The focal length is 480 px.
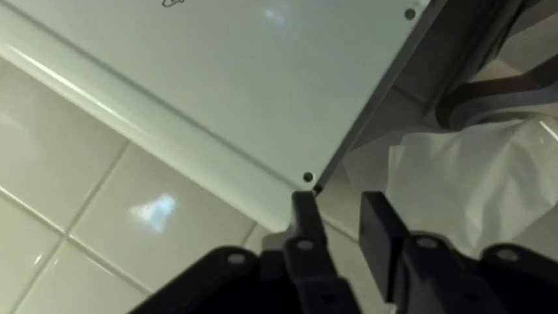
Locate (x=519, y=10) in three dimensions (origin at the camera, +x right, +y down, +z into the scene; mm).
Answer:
(116, -71, 241)

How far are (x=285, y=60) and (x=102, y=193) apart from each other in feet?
0.611

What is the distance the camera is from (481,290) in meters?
0.102

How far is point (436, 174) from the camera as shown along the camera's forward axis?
262 mm

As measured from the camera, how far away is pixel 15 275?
33.4 cm

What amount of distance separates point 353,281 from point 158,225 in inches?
5.62

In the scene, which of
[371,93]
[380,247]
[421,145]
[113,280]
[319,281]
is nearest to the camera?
[319,281]

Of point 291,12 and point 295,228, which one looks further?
point 291,12

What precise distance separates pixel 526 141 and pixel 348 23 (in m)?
0.113

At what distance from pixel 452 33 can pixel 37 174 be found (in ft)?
1.056

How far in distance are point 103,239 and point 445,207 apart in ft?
0.757

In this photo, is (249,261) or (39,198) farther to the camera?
(39,198)

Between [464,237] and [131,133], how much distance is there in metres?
0.184

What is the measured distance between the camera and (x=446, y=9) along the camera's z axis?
1.191ft

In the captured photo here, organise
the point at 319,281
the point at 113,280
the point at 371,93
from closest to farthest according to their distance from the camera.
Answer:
the point at 319,281
the point at 371,93
the point at 113,280

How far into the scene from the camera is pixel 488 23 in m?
0.301

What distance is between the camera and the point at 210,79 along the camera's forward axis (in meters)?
0.239

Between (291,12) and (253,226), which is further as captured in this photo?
(253,226)

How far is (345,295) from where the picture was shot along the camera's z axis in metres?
0.098

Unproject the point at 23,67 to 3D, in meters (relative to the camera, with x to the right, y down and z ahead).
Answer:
(-0.137, -0.048, 0.251)

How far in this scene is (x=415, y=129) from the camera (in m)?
0.352

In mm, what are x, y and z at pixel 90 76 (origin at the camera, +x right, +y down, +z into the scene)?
(-98, -42, 245)

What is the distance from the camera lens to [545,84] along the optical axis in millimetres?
232
